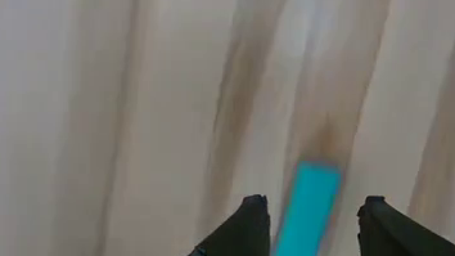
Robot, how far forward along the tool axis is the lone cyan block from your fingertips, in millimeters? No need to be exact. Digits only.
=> 120
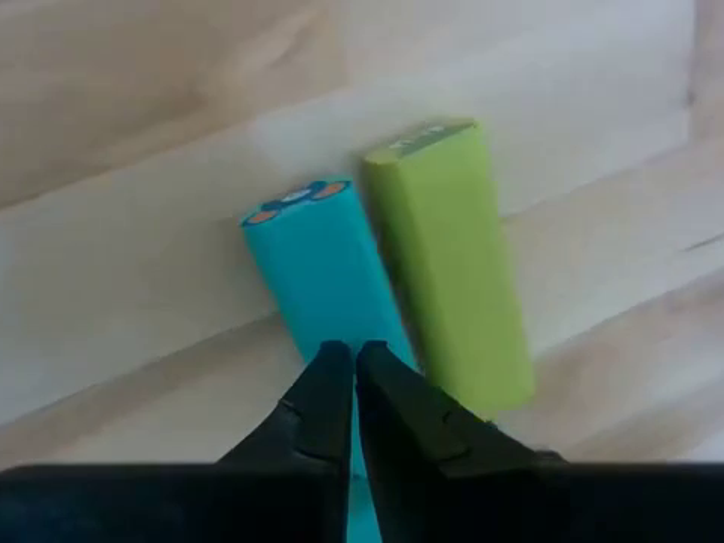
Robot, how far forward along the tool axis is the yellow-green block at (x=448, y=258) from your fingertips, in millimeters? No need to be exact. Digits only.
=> 11
